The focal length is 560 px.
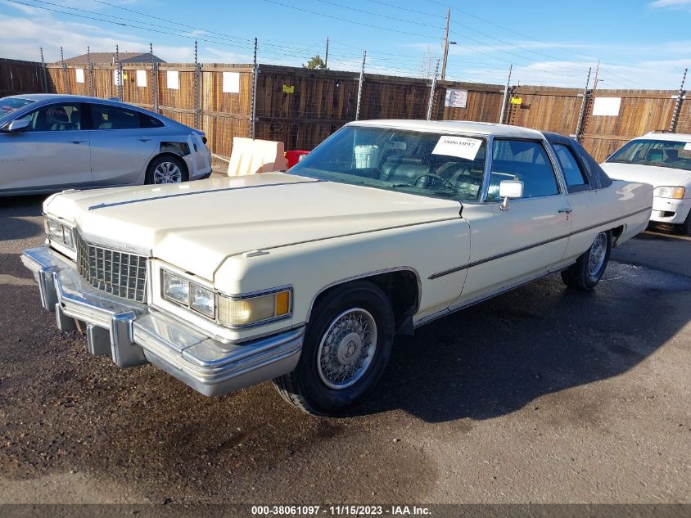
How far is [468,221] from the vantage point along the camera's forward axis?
3.67 meters

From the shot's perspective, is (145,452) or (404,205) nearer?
(145,452)

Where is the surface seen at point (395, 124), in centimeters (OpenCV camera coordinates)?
(40, -109, 452)

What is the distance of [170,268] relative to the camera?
8.77ft

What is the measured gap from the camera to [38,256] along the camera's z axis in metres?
3.53

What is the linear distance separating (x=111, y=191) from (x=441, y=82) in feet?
42.6

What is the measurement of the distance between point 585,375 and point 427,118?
472 inches

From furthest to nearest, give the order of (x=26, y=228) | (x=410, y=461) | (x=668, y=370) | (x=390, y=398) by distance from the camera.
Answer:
(x=26, y=228), (x=668, y=370), (x=390, y=398), (x=410, y=461)

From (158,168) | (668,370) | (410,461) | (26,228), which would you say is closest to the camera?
(410,461)

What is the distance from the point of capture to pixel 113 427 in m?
3.00

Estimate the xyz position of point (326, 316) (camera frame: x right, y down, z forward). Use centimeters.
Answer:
(-10, 30, 289)

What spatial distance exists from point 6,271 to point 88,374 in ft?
7.75

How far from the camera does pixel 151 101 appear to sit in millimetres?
15746

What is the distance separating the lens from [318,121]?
13265mm

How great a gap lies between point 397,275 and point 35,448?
7.02ft

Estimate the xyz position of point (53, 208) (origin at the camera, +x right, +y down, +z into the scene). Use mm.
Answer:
(-1879, -327, 3573)

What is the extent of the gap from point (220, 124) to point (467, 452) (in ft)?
38.8

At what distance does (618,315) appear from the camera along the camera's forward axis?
17.4 ft

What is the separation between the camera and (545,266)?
15.6 feet

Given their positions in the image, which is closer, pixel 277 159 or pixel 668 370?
pixel 668 370

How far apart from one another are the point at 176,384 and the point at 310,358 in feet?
3.50

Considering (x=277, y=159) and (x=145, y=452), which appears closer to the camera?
(x=145, y=452)

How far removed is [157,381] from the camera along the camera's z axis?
3.50 m
